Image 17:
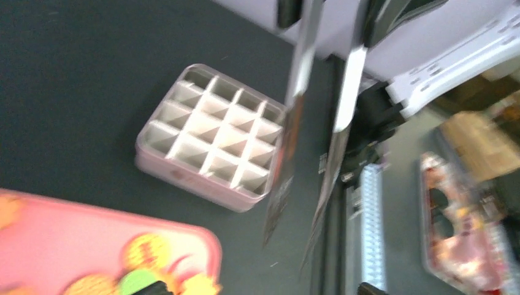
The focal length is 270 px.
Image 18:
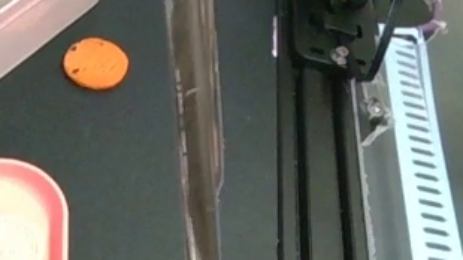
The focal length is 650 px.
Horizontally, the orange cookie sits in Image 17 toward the left.
